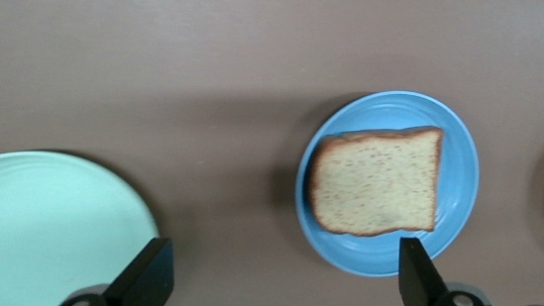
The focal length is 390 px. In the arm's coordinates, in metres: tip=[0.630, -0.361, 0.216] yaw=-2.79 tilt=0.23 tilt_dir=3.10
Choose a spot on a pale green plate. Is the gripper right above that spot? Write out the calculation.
Pale green plate: pixel (52, 226)
Spot straight below the gripper: (253, 126)
Error right in the image ≈ -0.185 m
Error up in the image ≈ -0.076 m
Image right, in the arm's axes = (cos(yaw), sin(yaw)) = (cos(-2.79), sin(-2.79)) = (-0.939, -0.344)
Image up, in the arm's axes = (-sin(yaw), cos(yaw)) = (0.344, -0.939)
Move = error right × image right + error up × image up = -0.185 × (-0.939, -0.344) + (-0.076) × (0.344, -0.939) = (0.148, 0.135) m
New position = tip + move = (0.630, -0.361) + (0.148, 0.135) = (0.778, -0.226) m
Distance to move = √(0.148² + 0.135²) = 0.200 m
Lined up (within 0.02 m)? 0.200 ≥ 0.02, so no
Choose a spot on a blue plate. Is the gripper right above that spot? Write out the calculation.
Blue plate: pixel (462, 162)
Spot straight below the gripper: (253, 126)
Error right in the image ≈ 0.222 m
Error up in the image ≈ -0.054 m
Image right, in the arm's axes = (cos(yaw), sin(yaw)) = (cos(-2.79), sin(-2.79)) = (-0.939, -0.344)
Image up, in the arm's axes = (-sin(yaw), cos(yaw)) = (0.344, -0.939)
Move = error right × image right + error up × image up = 0.222 × (-0.939, -0.344) + (-0.054) × (0.344, -0.939) = (-0.227, -0.026) m
New position = tip + move = (0.630, -0.361) + (-0.227, -0.026) = (0.403, -0.387) m
Distance to move = √((-0.227)² + (-0.026)²) = 0.228 m
Lined up (within 0.02 m)? 0.228 ≥ 0.02, so no
